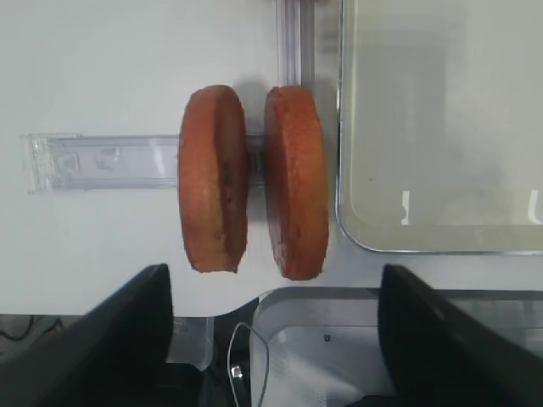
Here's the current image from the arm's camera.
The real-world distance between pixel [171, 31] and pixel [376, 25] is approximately 12.1 cm.
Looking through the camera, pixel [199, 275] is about 28.6 cm away.
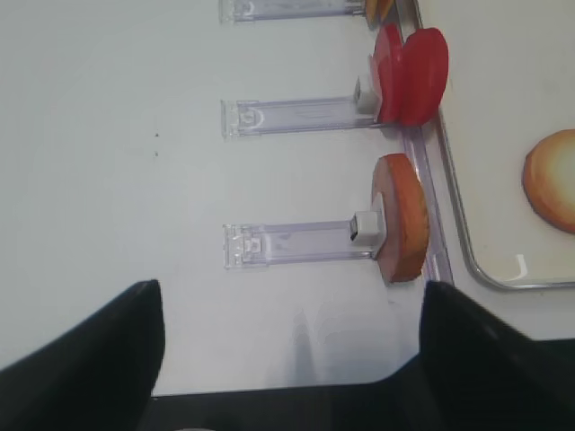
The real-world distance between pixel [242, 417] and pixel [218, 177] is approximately 19.7 cm.
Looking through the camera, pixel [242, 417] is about 32.7 cm away.
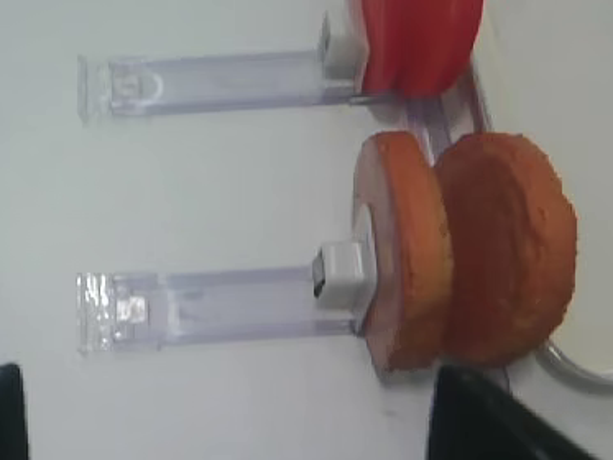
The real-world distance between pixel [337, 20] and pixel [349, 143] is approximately 6.2 cm.
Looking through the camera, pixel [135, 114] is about 41.2 cm away.
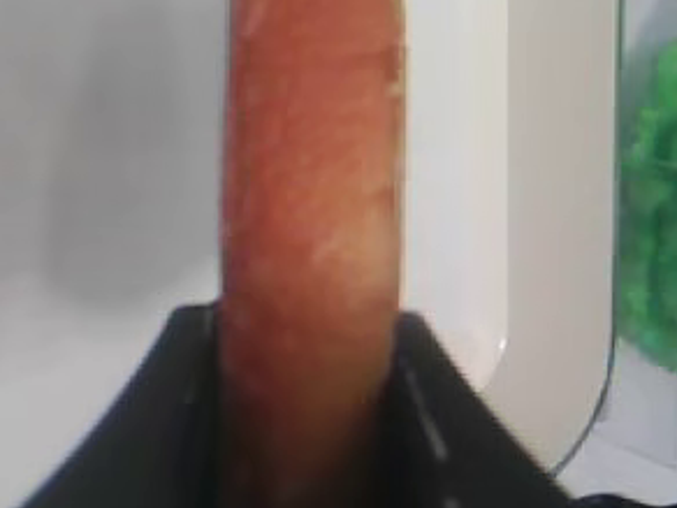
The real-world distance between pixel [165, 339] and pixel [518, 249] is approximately 18.7 cm.
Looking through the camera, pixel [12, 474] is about 20.7 cm away.
